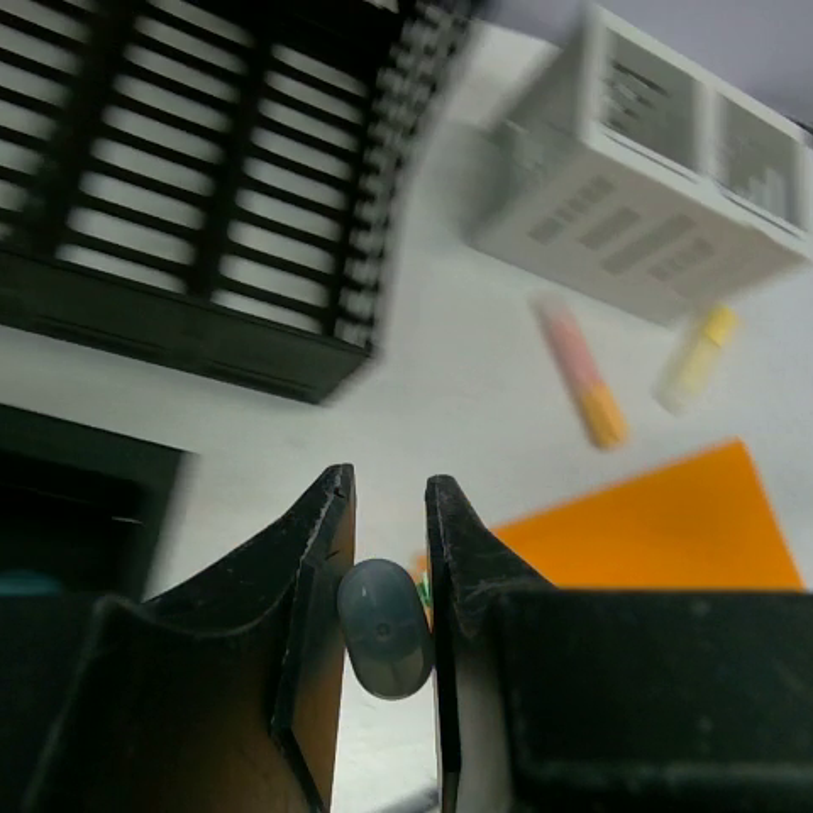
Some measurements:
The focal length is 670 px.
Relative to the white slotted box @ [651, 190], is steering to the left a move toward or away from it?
Away from.

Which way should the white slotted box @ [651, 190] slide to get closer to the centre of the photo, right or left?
Left.

